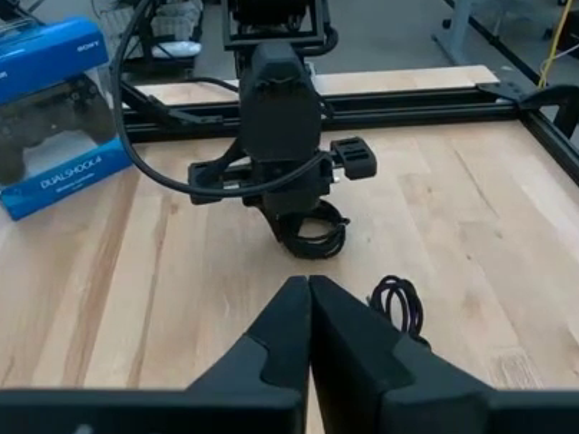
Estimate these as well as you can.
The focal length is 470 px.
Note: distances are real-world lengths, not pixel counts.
The distance from the point at (508,360) to the point at (493,295) is 6.8 cm.
In the real scene, the point at (234,168) and the point at (148,211) are separated by 16.2 cm, point to point.
Of the point at (337,136) and the point at (148,211), the one sitting further away is the point at (337,136).
Looking through the camera, the point at (53,105) is about 50.0 cm away.
By my estimate, the point at (493,295) is 44.2 cm from the camera.
Measured in 3D, the distance from the point at (337,136) to the point at (53,105) is 36.2 cm.
